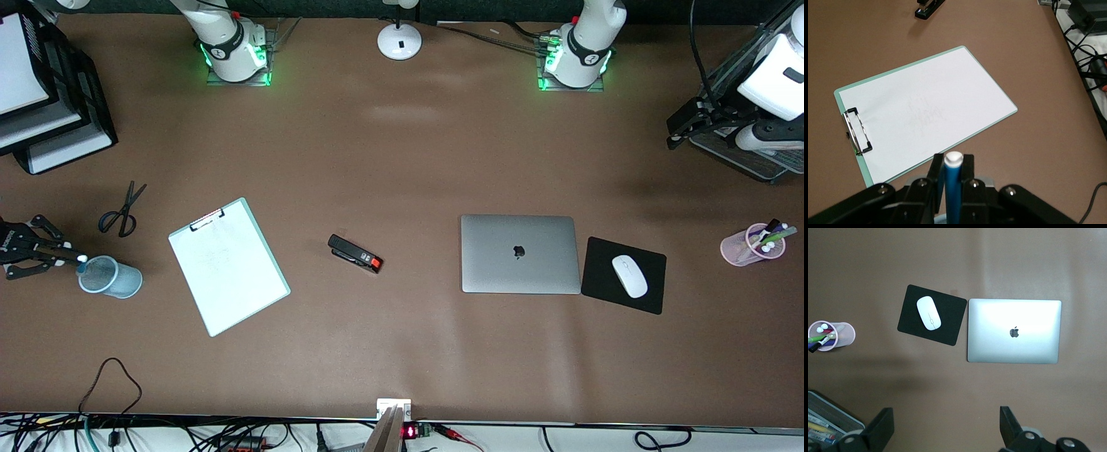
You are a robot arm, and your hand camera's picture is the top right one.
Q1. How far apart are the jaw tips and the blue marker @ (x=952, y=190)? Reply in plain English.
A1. Distance from the claw tips to the blue marker @ (x=952, y=190) is estimated at 0.018 m.

